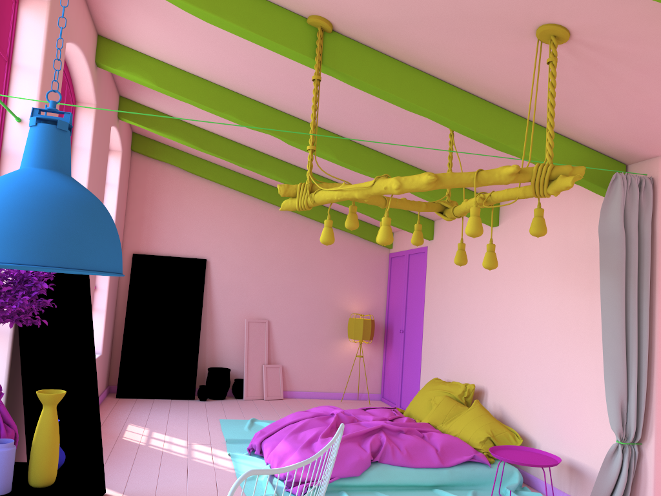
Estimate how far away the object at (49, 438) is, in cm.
240.5
